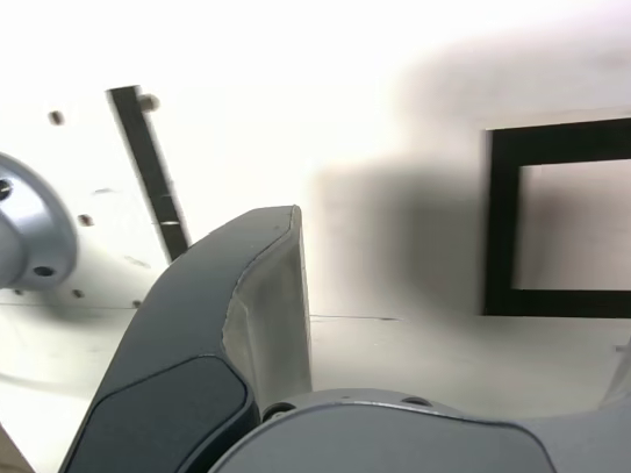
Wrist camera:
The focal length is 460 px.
- What is the depth value of the spot at 339,305 in centimeters?
- The camera is 27.8 centimeters from the spot at 339,305.
- What is the depth value of the spot at 589,342 in centimeters?
- The camera is 25.2 centimeters from the spot at 589,342.
- What is the depth value of the spot at 501,270 in centimeters?
- The camera is 24.3 centimeters from the spot at 501,270.
- What is the depth value of the spot at 179,106 in centimeters?
- The camera is 23.8 centimeters from the spot at 179,106.
- What is the depth value of the spot at 338,49 in centimeters?
- The camera is 20.7 centimeters from the spot at 338,49.
- What is the depth value of the spot at 370,28 in centimeters?
- The camera is 20.0 centimeters from the spot at 370,28.
- From the camera, how far is the spot at 184,321 in centimeters?
- Approximately 8.0 centimeters.
